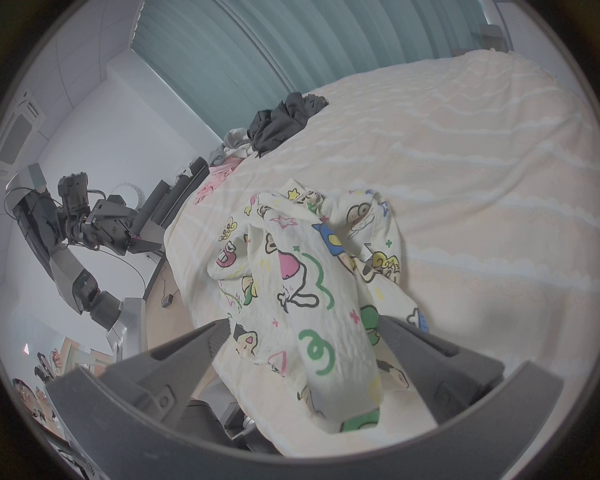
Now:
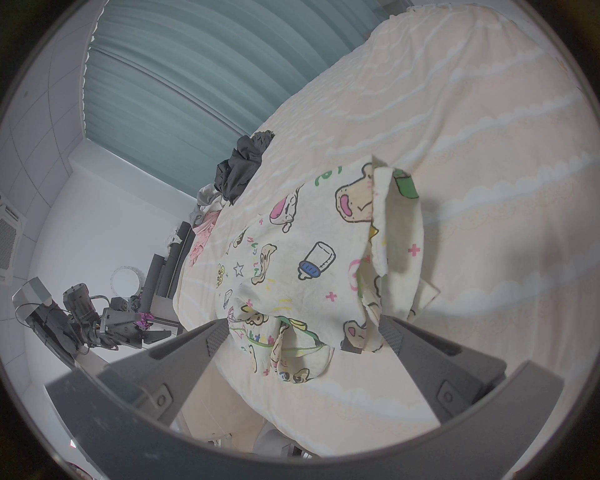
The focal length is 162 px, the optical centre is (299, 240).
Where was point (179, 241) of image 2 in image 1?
[190, 175]
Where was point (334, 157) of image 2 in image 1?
[398, 154]
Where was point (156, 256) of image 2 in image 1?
[162, 182]
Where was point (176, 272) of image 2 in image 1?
[177, 204]
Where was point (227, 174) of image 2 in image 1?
[264, 124]
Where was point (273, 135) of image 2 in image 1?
[327, 103]
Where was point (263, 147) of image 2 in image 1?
[313, 111]
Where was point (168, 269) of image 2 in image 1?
[170, 198]
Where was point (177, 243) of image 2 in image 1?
[187, 176]
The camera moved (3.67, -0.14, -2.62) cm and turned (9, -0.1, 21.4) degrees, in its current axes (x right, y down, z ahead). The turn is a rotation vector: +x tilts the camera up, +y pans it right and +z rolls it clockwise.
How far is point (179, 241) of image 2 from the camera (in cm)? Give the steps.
In image 1: (190, 175)
Lens distortion: too large to triangulate
Depth ≈ 210.6 cm
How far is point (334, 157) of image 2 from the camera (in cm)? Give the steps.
In image 1: (398, 154)
Lens distortion: too large to triangulate
Depth ≈ 24.1 cm
